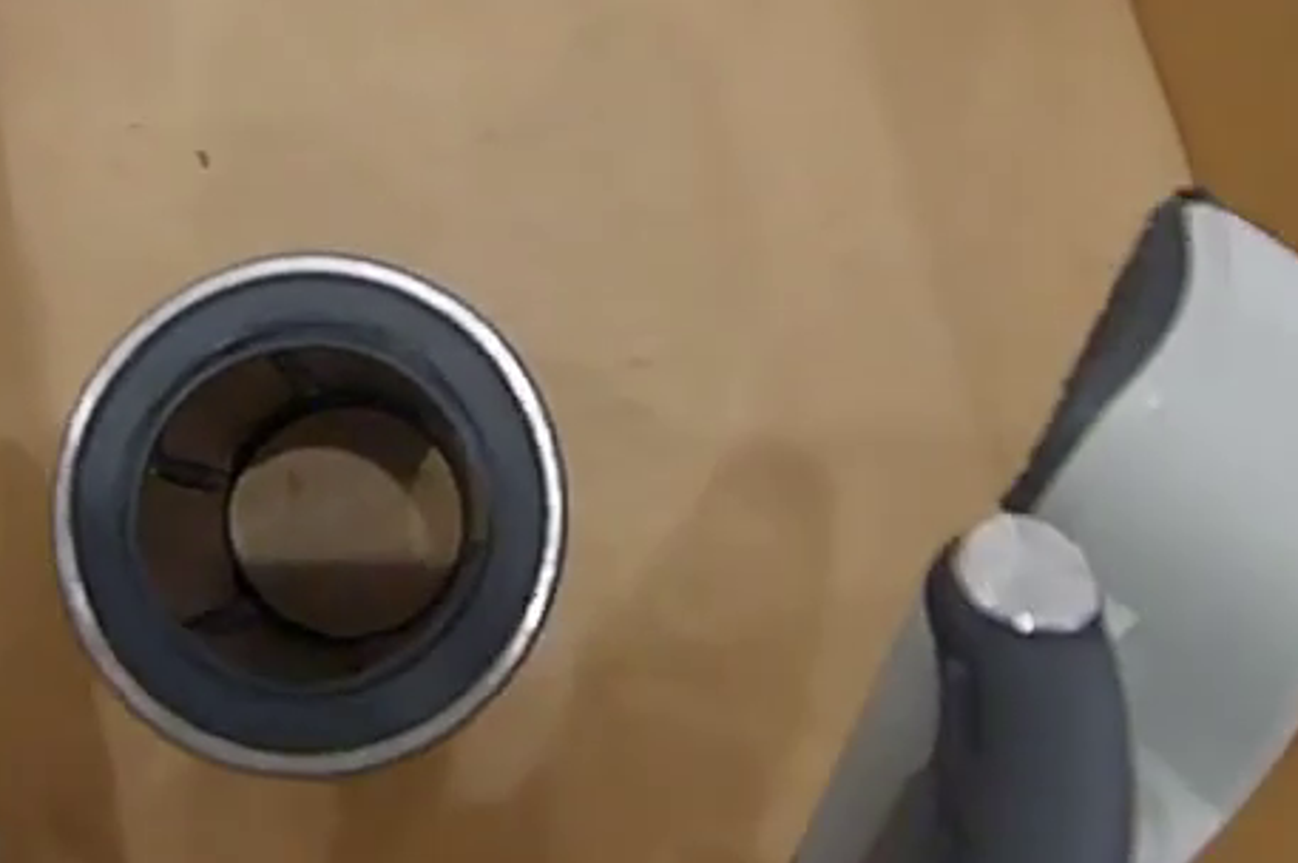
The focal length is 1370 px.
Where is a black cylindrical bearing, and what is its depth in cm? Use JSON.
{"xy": [316, 469], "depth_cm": 19.1}
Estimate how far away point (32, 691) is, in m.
0.194
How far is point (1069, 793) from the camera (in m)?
0.074
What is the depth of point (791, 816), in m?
0.191
